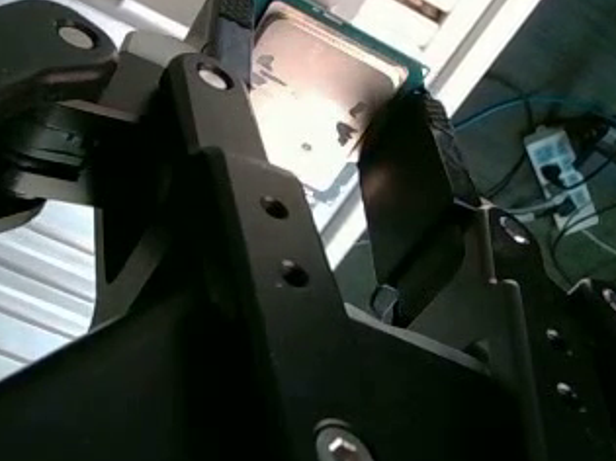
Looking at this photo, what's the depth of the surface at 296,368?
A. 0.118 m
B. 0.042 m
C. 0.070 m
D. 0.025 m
C
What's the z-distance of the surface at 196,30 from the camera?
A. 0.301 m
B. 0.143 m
B
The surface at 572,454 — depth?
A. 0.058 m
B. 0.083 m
B
